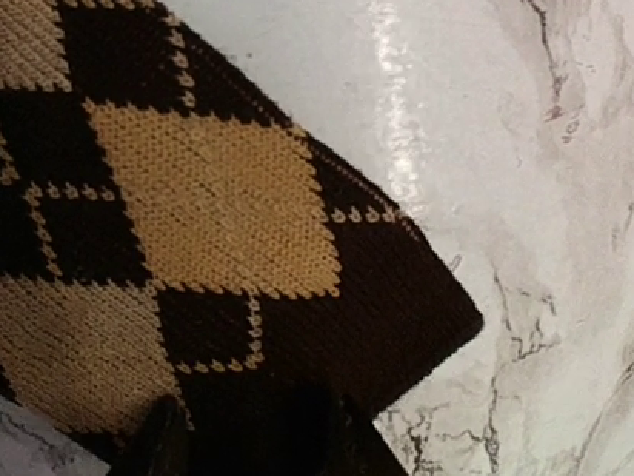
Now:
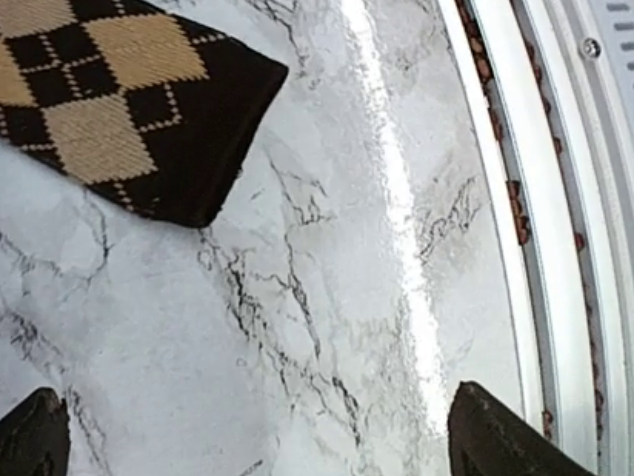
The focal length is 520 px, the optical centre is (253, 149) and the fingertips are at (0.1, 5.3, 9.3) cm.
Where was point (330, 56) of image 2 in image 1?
[594, 79]
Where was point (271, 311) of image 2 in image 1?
[453, 471]
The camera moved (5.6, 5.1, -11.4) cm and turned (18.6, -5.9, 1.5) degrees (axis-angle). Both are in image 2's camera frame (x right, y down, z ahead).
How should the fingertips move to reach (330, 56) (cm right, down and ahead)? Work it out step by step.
Same point in image 1: (594, 79)
Lens distortion: too large to triangulate
Depth by eye ≈ 20.6 cm
Right of the camera = (x - centre x) * depth / focal length = (330 - 253) * 20.6 / 520 = 3.1 cm
Down from the camera = (y - centre y) * depth / focal length = (56 - 149) * 20.6 / 520 = -3.7 cm
Offset = (right, down, depth) - fingertips = (3.1, -3.7, 20.6) - (0.1, 5.3, 9.3) = (3.0, -9.0, 11.3) cm
Would closing now pinch that exact spot? no
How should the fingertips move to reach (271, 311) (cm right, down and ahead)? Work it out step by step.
Same point in image 1: (453, 471)
Lens distortion: too large to triangulate
Depth by eye ≈ 18.5 cm
Right of the camera ≈ 0.7 cm
Down from the camera ≈ 6.0 cm
Offset = (right, down, depth) - fingertips = (0.7, 6.0, 18.5) - (0.1, 5.3, 9.3) = (0.6, 0.7, 9.2) cm
Would closing now pinch that exact spot? no
